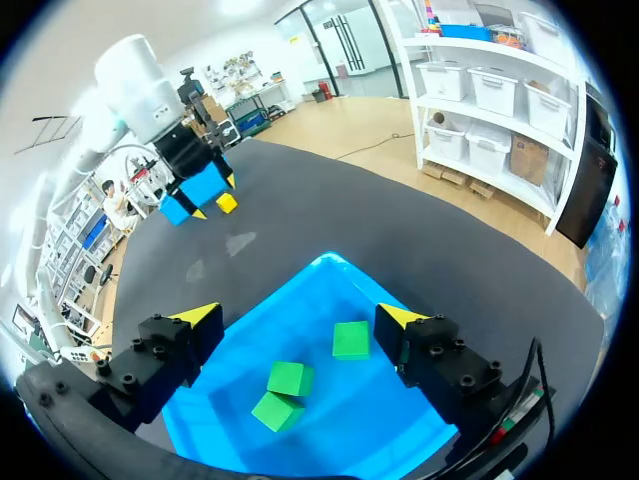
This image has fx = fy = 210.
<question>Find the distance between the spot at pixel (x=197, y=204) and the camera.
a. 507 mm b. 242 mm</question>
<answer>a</answer>
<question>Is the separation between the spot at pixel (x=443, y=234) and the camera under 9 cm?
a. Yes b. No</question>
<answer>b</answer>
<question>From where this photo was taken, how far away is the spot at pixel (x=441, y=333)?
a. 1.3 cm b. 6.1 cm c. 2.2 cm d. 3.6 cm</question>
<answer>b</answer>
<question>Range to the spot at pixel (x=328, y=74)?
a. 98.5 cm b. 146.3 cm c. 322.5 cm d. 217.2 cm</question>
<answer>c</answer>
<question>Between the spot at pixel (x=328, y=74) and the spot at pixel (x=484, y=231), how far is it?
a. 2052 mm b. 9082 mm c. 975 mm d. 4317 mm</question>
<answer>d</answer>
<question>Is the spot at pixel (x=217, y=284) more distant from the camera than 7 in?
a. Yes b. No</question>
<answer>a</answer>
